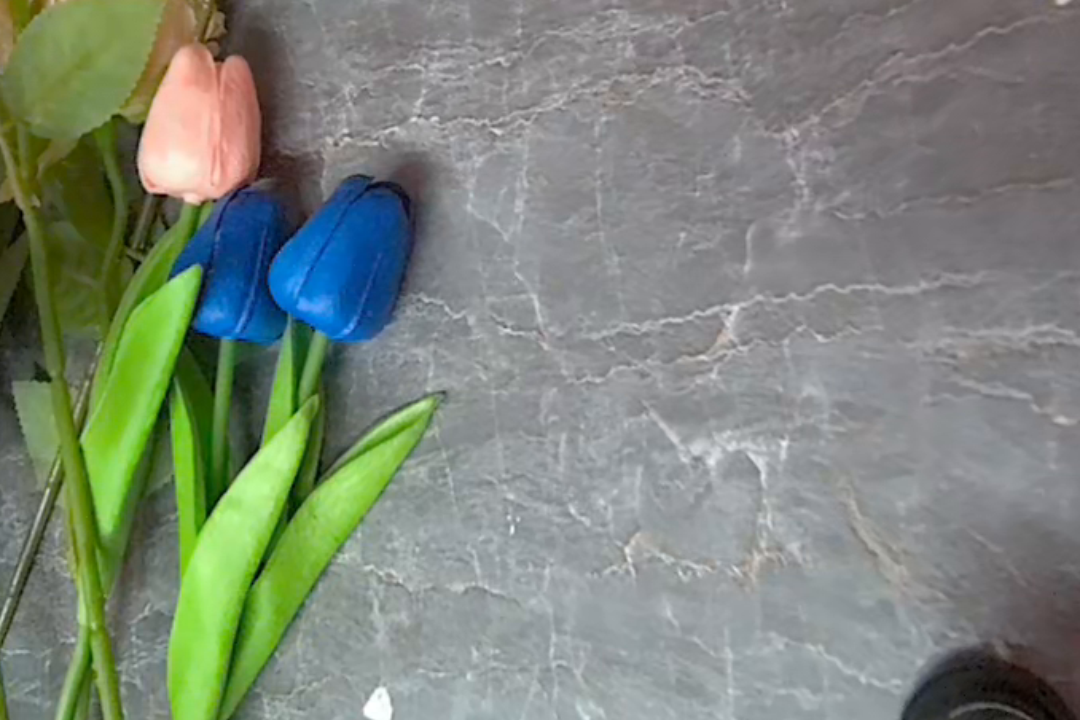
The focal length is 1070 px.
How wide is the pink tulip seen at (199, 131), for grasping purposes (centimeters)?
3.4

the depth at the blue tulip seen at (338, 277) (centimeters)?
28.9

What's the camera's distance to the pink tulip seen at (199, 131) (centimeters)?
32.4

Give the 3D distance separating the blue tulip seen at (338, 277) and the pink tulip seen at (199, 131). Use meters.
0.071

